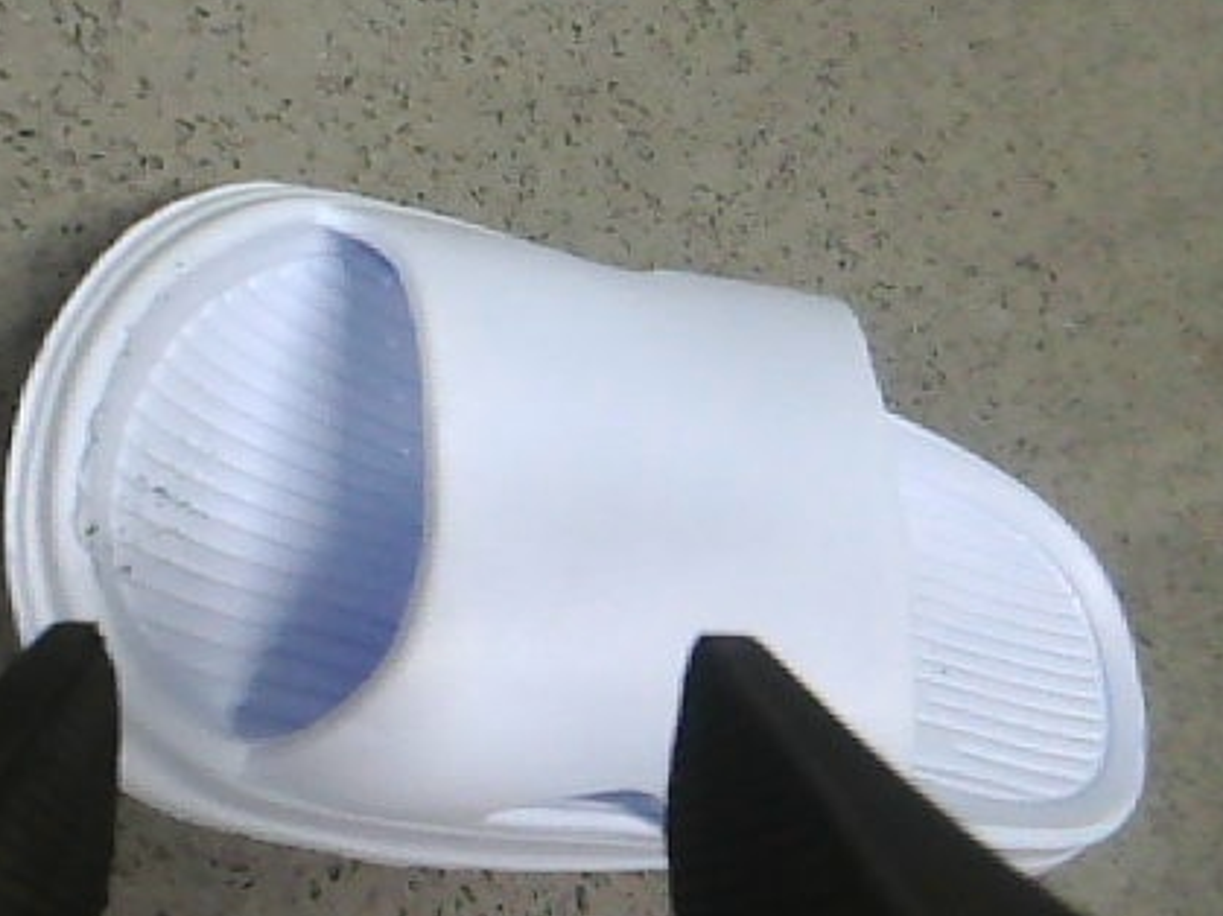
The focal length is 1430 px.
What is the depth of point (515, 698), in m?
0.18
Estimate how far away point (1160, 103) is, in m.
0.45
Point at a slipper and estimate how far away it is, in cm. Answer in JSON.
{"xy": [398, 494], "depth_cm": 19.1}
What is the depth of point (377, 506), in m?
0.19
